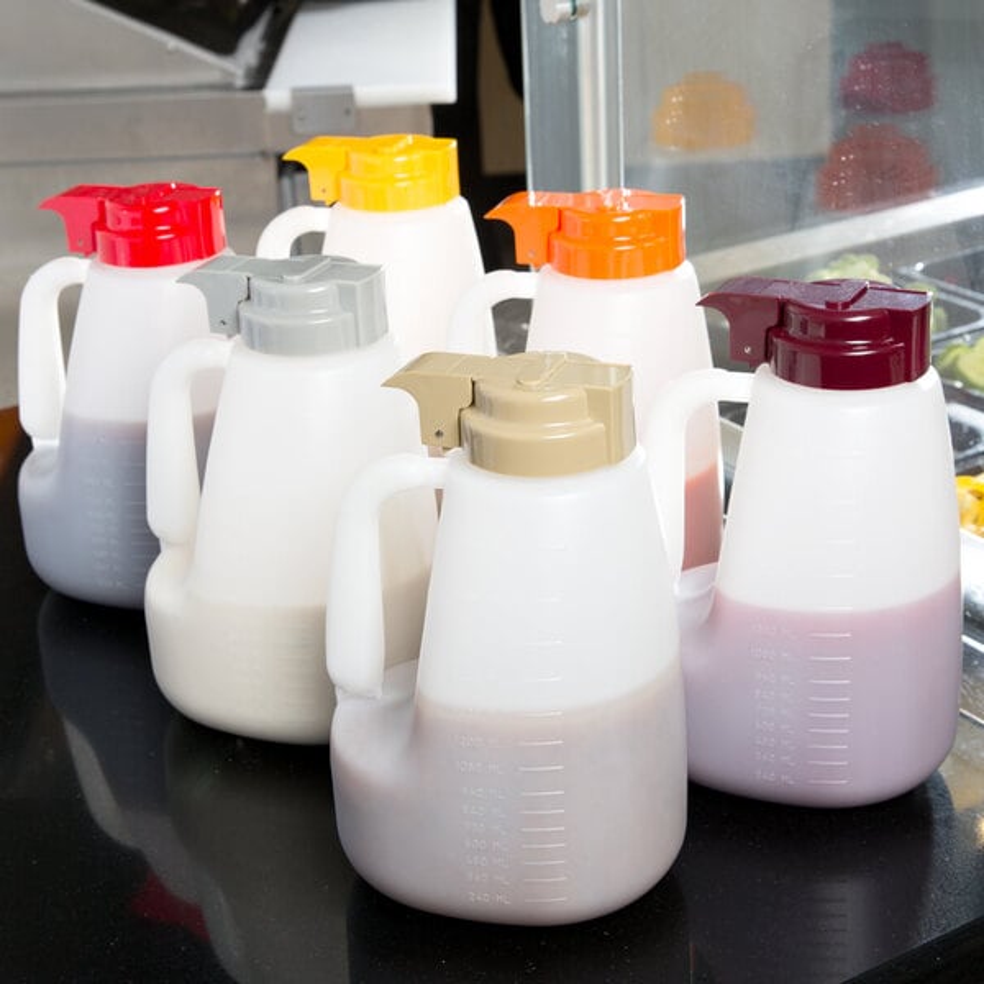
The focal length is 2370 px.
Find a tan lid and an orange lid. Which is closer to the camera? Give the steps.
Tan lid: pixel (523, 409), depth ≈ 103.7 cm
Orange lid: pixel (597, 232), depth ≈ 125.5 cm
Depths: 103.7 < 125.5
Answer: tan lid
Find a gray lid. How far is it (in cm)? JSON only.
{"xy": [294, 302], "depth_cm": 117.3}
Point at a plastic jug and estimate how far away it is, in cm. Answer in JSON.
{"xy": [515, 653], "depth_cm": 104.8}
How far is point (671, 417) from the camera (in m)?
1.16
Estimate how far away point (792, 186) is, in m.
1.65
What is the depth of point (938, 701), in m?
1.16
